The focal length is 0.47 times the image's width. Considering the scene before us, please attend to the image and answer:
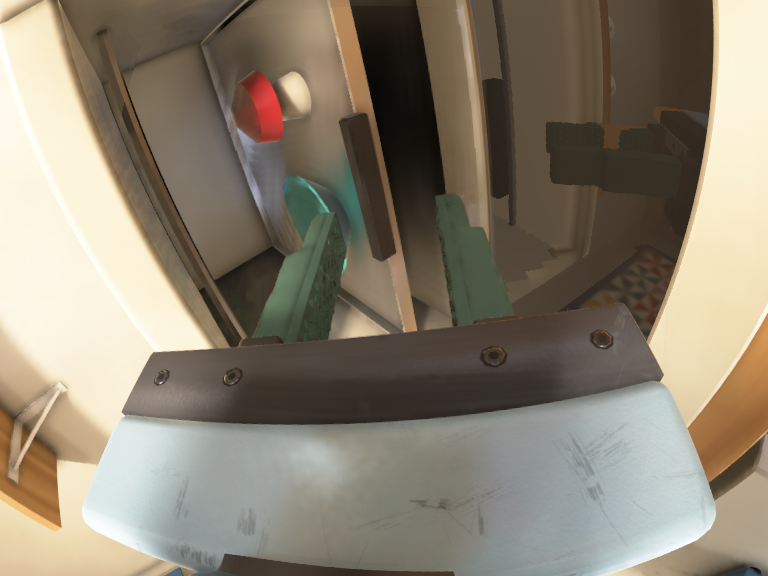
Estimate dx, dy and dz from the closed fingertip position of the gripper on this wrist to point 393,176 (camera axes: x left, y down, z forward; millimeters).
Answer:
(-4, -48, 86)

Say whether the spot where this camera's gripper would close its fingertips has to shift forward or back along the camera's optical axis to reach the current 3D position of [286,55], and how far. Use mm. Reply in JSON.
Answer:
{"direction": "forward", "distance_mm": 33}

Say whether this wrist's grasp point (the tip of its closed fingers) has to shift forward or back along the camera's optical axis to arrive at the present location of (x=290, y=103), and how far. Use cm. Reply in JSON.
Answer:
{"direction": "forward", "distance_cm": 3.7}

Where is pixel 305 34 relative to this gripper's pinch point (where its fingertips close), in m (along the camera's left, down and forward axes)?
(0.045, -0.110, 0.008)

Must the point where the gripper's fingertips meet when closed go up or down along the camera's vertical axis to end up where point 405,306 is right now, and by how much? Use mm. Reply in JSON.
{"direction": "down", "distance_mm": 40}

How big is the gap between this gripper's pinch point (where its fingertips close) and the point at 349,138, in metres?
0.044

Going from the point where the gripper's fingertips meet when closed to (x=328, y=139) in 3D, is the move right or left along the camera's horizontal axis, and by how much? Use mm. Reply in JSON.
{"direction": "left", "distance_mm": 36}

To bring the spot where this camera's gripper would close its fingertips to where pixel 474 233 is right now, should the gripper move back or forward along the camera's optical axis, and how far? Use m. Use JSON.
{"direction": "back", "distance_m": 0.038}

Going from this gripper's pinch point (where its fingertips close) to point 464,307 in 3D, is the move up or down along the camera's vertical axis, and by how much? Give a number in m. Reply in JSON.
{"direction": "down", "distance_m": 0.032}

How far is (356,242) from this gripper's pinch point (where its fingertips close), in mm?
101

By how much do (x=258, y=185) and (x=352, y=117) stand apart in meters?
0.254

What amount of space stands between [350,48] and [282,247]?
295 mm

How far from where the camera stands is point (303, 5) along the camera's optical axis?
144mm

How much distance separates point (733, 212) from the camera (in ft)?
0.229

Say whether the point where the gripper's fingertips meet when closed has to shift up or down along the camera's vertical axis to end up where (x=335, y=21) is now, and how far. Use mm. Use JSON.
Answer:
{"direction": "up", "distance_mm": 89}

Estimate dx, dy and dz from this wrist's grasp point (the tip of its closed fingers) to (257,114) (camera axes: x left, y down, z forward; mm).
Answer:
(71, -67, 22)

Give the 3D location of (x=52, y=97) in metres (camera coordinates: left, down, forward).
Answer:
(0.106, -0.061, 0.068)

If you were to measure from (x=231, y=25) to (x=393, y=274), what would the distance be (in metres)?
0.237

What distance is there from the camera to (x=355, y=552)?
3.7 cm

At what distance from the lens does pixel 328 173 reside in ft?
0.741
